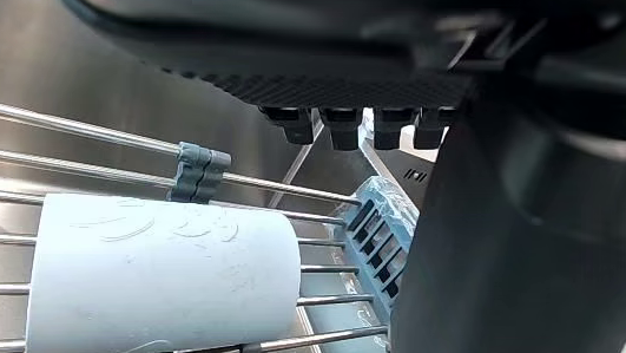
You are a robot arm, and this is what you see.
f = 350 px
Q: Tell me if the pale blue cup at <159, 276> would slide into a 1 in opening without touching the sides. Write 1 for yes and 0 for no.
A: 0
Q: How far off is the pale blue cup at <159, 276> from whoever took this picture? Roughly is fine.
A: 17 cm.
